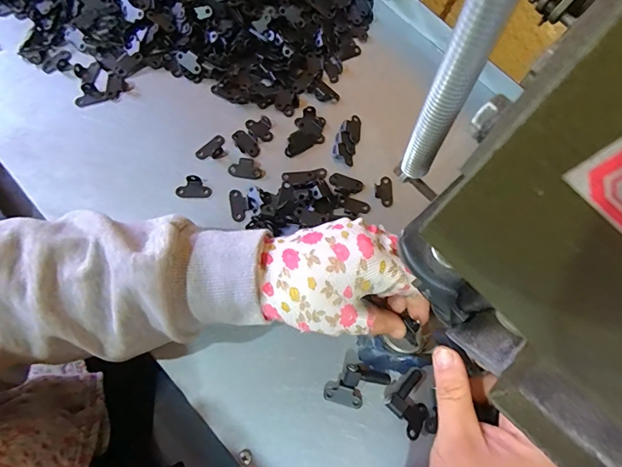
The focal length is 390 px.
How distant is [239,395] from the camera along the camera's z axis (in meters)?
0.30

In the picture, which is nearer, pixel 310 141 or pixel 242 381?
pixel 242 381

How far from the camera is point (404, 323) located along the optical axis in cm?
28.6

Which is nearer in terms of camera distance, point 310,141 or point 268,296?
point 268,296

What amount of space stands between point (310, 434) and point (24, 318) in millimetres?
200

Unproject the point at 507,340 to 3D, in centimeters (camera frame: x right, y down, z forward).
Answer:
(9.2, 5.0, 17.7)

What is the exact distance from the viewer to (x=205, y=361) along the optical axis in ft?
1.01

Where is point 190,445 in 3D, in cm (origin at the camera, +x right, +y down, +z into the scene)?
(-16.9, 30.0, 57.2)

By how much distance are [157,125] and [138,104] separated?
0.03 m

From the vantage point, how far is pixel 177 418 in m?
0.59

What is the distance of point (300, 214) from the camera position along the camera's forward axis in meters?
0.34

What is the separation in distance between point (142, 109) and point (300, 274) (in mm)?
247

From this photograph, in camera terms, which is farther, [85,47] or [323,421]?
[85,47]

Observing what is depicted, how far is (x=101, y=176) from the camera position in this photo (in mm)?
351

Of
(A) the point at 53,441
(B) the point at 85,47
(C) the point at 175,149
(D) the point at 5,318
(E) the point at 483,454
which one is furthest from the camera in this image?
(B) the point at 85,47

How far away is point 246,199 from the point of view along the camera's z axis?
1.142ft

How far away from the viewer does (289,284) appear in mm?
243

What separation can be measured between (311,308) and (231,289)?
51mm

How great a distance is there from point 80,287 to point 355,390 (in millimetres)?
197

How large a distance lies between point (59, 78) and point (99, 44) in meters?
0.05

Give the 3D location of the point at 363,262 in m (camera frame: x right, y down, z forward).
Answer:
(0.032, 0.018, 0.239)

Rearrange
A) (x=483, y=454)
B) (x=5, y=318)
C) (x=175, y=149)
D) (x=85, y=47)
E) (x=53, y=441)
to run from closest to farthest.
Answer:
(x=483, y=454)
(x=5, y=318)
(x=53, y=441)
(x=175, y=149)
(x=85, y=47)

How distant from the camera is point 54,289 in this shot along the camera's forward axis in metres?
0.25
